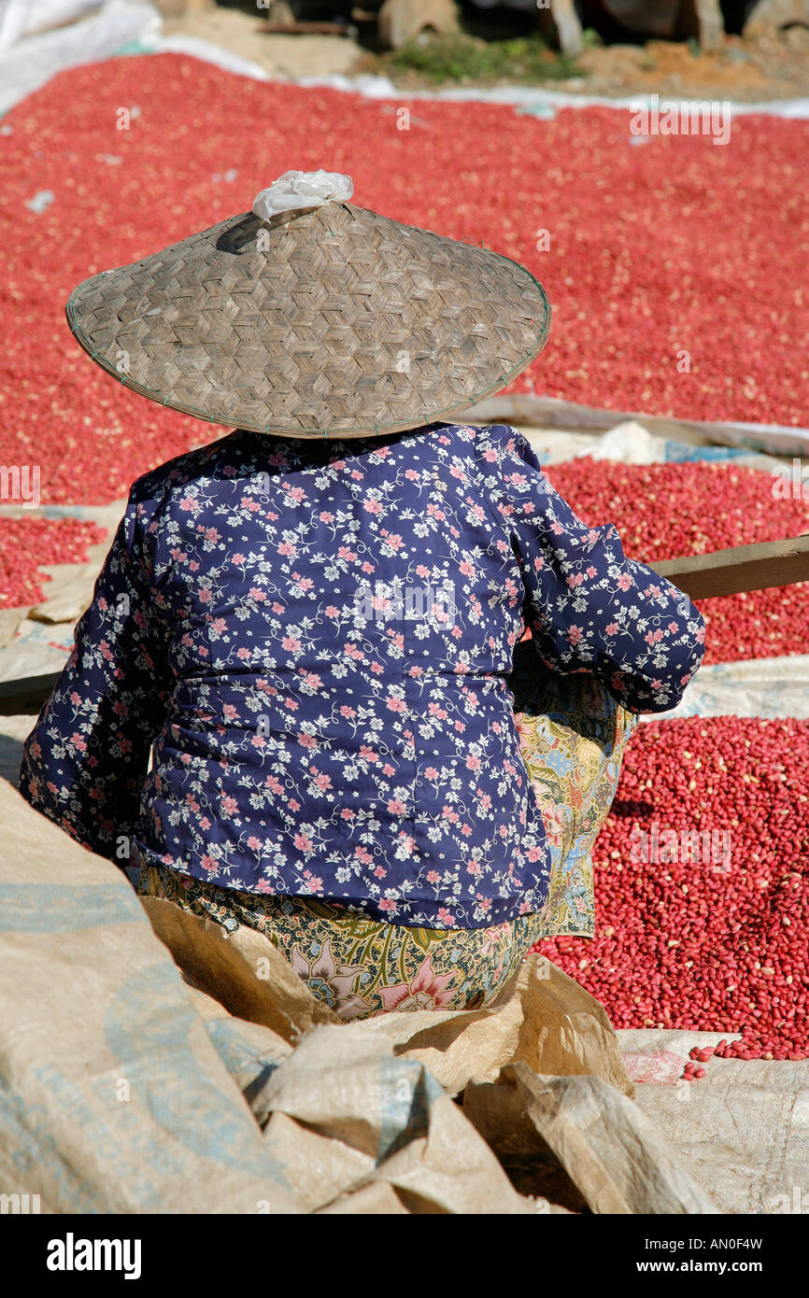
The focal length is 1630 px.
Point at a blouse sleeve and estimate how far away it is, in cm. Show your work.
Pixel: (103, 711)
Edge pixels: (79, 840), (132, 495)
Size in pixels = sqrt((132 - 79)^2 + (840 - 495)^2) = 349 px
Actual size ≈ 34.8 cm
Depth = focal length * actual size / size in pixels = 1630 * 34.8 / 349 = 162.5 cm
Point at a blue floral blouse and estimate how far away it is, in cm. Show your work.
Pixel: (343, 668)
Edge pixels: (26, 755), (675, 589)
Size in pixels = sqrt((675 - 26)^2 + (755 - 589)^2) = 670 px
Actual size ≈ 61.4 cm
Depth = focal length * actual size / size in pixels = 1630 * 61.4 / 670 = 149.4 cm
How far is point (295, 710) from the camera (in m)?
1.47
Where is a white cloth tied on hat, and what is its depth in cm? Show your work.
Pixel: (303, 192)
Edge pixels: (253, 203), (353, 182)
Size in pixels = sqrt((353 - 253)^2 + (203 - 182)^2) = 102 px
Actual size ≈ 9.6 cm
Depth = focal length * actual size / size in pixels = 1630 * 9.6 / 102 = 153.4 cm
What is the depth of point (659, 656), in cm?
160.5
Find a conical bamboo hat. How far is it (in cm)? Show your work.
Pixel: (316, 325)
Edge pixels: (70, 321), (549, 321)
Size in pixels = 549 - 70 = 479 px
Actual size ≈ 45.6 cm
Depth = focal length * actual size / size in pixels = 1630 * 45.6 / 479 = 155.2 cm
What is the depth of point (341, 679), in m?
1.46
